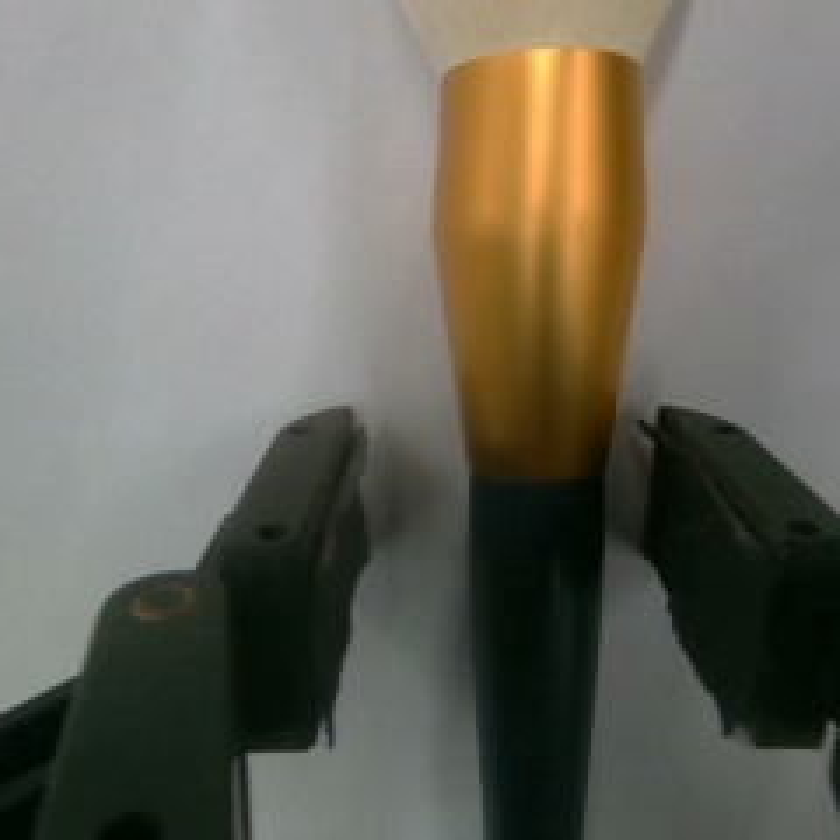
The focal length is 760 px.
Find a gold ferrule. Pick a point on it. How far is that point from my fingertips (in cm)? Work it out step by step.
Where the fingertips would meet: at (499, 471), depth ~ 11.4 cm
Gold ferrule: at (540, 183), depth ~ 7.7 cm
Ahead = object depth - fingertip depth = 7.7 - 11.4 = -3.7 cm
Right of the fingertips ~ 0.1 cm
Down from the fingertips ~ -3.1 cm
Distance = sqrt(ahead**2 + right**2 + down**2) = sqrt((-3.7)**2 + 0.1**2 + (-3.1)**2) = 4.8 cm
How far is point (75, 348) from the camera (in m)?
0.10
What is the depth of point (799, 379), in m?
0.11
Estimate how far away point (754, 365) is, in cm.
10.6
